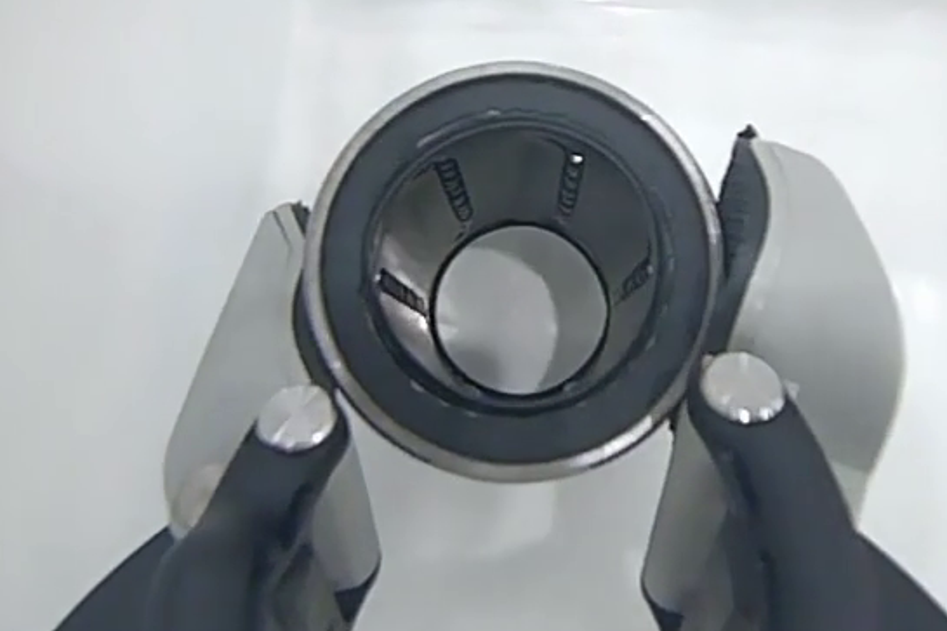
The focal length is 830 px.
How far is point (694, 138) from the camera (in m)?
0.18
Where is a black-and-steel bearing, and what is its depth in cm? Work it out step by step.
Location: (351, 272)
Edge pixels: (489, 481), (533, 64)
Size in pixels = sqrt((533 - 489)^2 + (481 - 64)^2) = 419 px
Physical size ≈ 5.5 cm
Distance = focal length * physical size / size in pixels = 830 * 5.5 / 419 = 10.9 cm
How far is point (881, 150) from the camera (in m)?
0.18
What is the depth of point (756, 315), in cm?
9.9
